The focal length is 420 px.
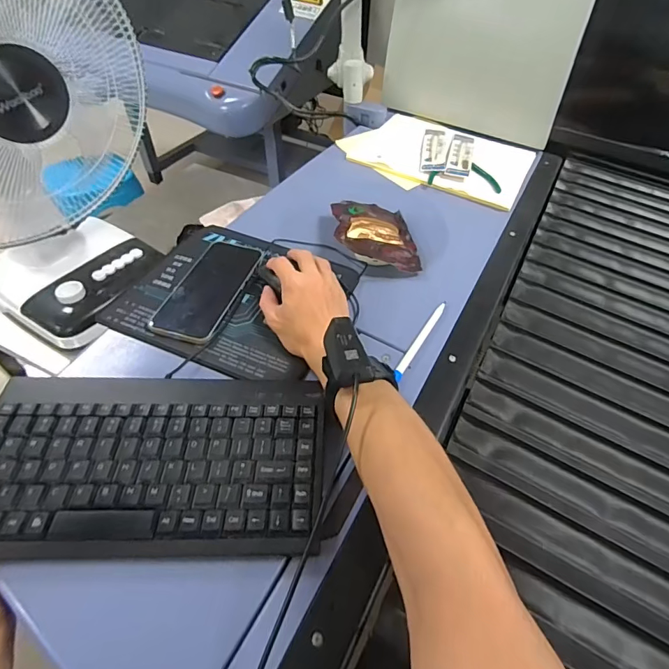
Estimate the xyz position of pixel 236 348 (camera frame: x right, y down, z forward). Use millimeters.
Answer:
(-106, 11, 483)

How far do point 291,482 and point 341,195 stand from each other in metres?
0.469

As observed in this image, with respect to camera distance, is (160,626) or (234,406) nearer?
(160,626)

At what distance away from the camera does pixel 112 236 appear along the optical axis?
936mm

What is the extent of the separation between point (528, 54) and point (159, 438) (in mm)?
871

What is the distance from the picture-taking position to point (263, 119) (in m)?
1.294

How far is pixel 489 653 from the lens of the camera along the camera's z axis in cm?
20.6

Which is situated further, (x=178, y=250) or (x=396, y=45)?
(x=396, y=45)

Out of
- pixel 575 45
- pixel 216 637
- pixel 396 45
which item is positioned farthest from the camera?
pixel 396 45

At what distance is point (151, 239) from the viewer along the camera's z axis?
42.51 inches

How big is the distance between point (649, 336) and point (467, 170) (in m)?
0.382

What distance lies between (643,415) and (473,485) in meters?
0.216

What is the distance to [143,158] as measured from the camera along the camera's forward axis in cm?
200.5

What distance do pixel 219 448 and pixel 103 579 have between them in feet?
0.370

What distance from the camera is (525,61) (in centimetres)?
72.6

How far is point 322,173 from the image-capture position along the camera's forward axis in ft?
2.313

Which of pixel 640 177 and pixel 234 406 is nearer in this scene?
pixel 234 406

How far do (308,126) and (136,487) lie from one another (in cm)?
227.1

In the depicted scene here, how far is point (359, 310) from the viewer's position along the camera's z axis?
52.0cm

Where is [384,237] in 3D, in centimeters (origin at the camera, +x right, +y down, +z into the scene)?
(7.3, -14.0, 58.4)

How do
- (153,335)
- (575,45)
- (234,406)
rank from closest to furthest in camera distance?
1. (234,406)
2. (153,335)
3. (575,45)

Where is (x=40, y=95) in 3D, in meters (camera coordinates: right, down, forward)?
(-0.414, -0.341, 0.589)

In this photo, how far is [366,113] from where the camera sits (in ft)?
2.710
